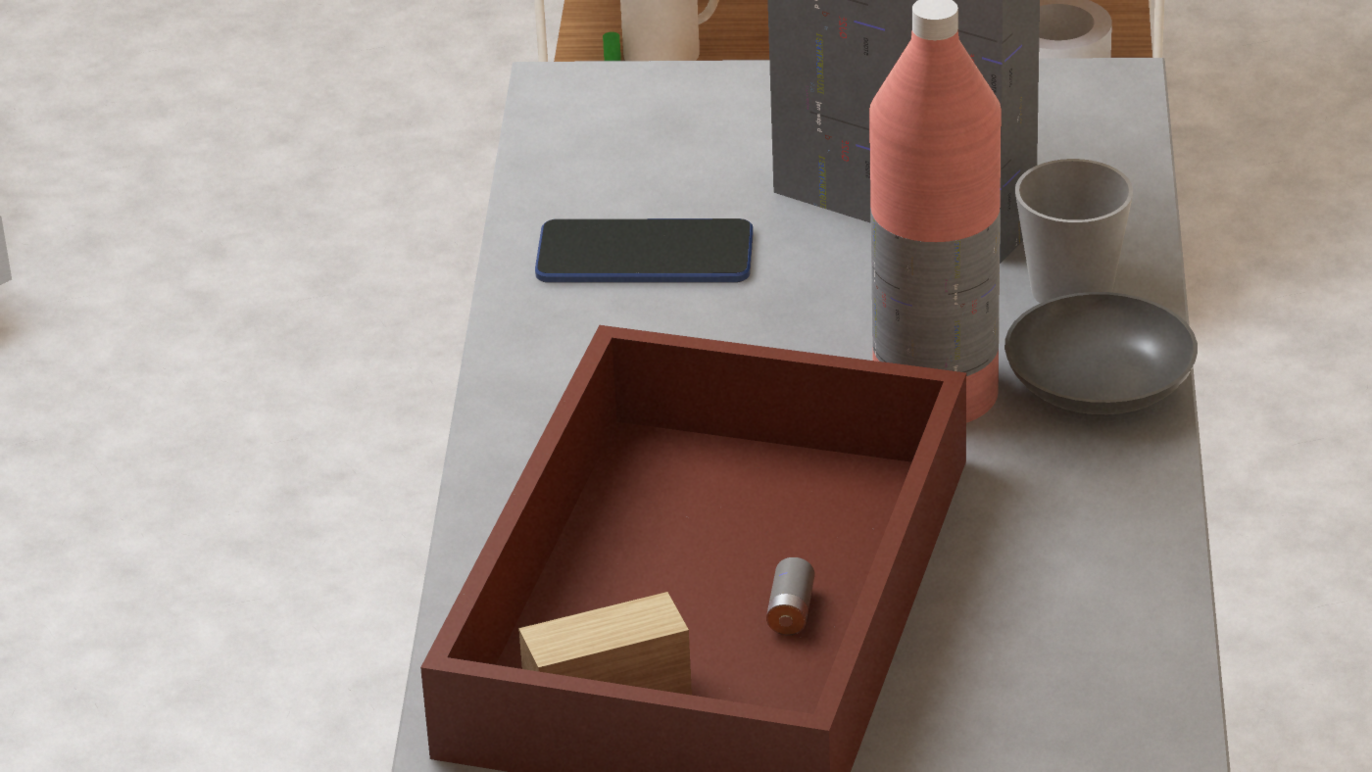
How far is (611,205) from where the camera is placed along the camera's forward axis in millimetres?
2961

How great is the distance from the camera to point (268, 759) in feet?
12.313

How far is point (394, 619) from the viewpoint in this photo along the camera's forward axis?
392.0cm

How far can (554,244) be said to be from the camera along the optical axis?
290.6cm

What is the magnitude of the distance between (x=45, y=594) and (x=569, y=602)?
1.524 m

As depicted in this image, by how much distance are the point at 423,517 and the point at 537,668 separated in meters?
1.641

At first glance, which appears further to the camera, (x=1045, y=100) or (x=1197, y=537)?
(x=1045, y=100)

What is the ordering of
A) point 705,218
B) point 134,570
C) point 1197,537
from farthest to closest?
1. point 134,570
2. point 705,218
3. point 1197,537

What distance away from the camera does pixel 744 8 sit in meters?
4.237

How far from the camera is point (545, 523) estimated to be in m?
2.587

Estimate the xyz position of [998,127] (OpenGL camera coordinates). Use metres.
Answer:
(0.209, 0.173, -2.605)

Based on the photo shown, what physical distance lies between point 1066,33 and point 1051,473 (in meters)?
1.547

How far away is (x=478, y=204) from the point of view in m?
4.540

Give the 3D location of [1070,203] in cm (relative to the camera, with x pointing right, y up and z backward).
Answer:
(28.1, 13.3, -284.2)

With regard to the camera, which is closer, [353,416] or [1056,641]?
[1056,641]

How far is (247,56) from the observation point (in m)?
4.836

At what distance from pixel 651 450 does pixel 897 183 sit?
0.261 meters
